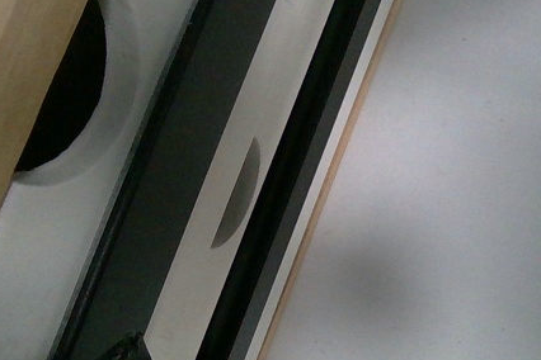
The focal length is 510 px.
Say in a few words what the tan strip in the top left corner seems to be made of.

Light-colored wood

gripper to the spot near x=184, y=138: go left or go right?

left

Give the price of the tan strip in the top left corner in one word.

Unknown

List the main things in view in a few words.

Tan strips, dark and pale bands, round dark opening, pale surfaces

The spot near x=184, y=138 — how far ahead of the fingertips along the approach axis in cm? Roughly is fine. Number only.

3

